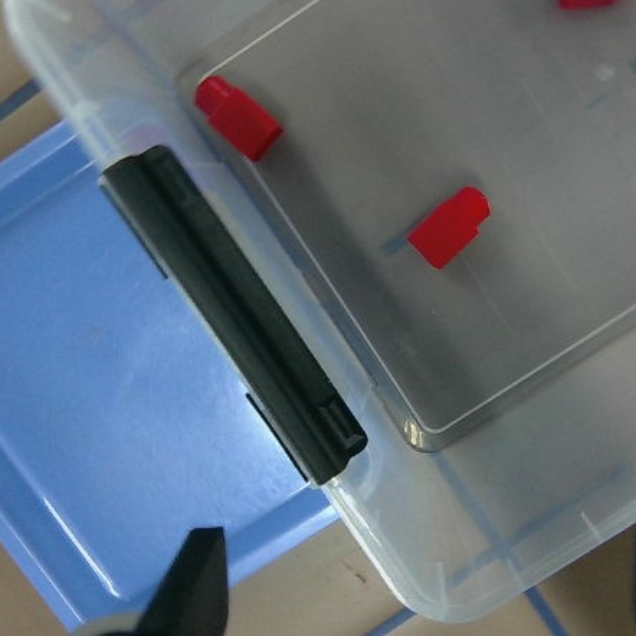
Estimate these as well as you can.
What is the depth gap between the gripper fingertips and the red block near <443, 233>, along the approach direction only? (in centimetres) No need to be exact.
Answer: roughly 30 centimetres
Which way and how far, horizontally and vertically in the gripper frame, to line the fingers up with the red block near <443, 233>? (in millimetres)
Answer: right: 29 millimetres, up: 67 millimetres
